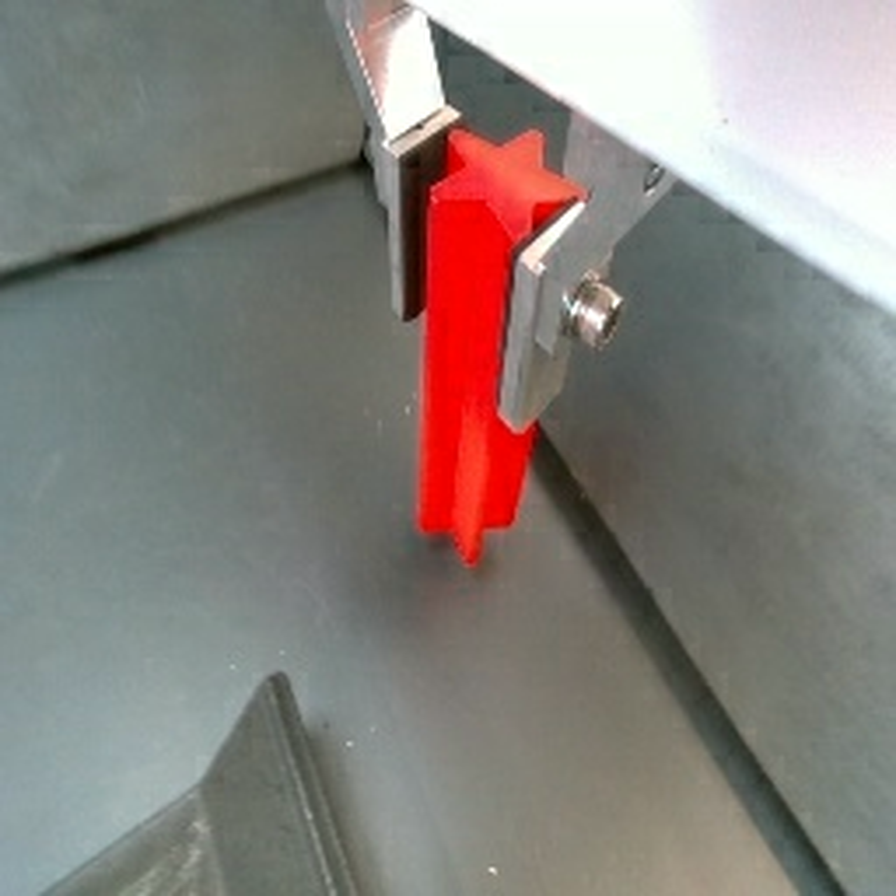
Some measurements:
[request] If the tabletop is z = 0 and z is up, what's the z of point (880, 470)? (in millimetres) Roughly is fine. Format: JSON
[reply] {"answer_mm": 60}
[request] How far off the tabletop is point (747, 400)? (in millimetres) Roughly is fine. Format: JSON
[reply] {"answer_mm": 51}
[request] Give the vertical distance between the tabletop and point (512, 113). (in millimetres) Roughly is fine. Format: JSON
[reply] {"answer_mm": 55}
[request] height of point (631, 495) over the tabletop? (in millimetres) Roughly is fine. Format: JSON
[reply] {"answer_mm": 21}
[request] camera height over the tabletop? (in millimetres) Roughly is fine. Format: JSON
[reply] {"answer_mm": 180}
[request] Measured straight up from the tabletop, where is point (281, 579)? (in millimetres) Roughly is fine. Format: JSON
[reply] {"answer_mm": 0}
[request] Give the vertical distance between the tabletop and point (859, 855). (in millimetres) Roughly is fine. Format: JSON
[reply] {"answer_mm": 17}
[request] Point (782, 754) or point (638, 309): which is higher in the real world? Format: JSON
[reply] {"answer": "point (638, 309)"}
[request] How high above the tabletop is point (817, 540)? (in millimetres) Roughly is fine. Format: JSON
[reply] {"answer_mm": 44}
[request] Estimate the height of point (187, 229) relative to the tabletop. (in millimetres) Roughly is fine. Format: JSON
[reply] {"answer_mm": 0}
